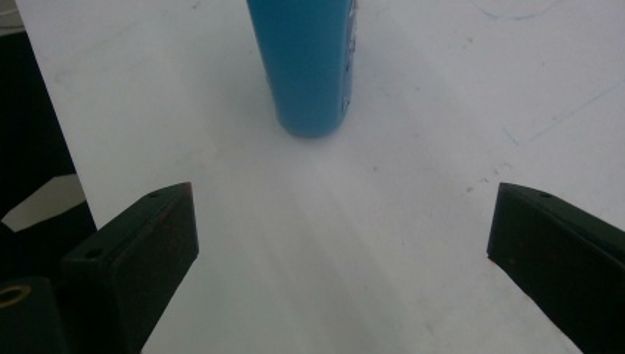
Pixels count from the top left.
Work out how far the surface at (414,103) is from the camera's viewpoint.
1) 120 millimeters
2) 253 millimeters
2)
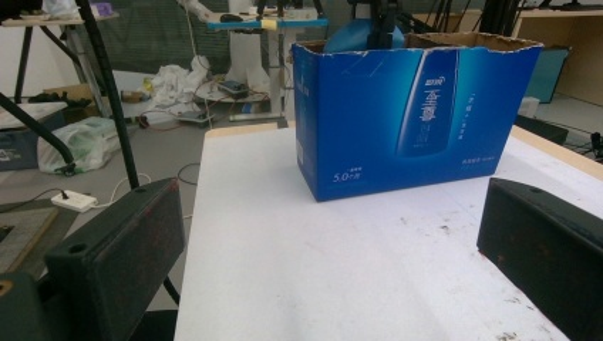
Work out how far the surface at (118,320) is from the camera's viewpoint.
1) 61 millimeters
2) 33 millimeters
1)
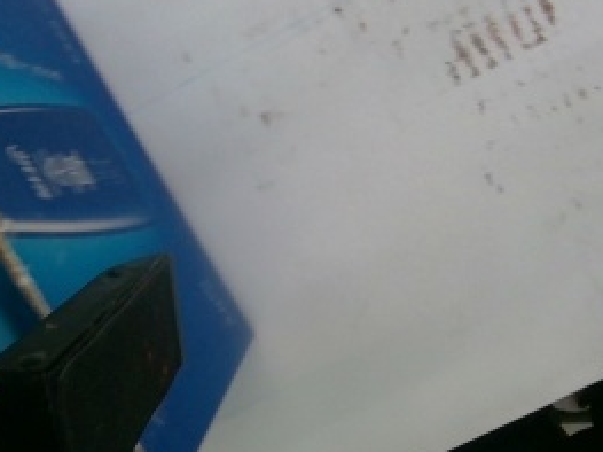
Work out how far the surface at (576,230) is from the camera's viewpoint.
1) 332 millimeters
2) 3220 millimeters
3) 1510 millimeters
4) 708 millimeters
1)
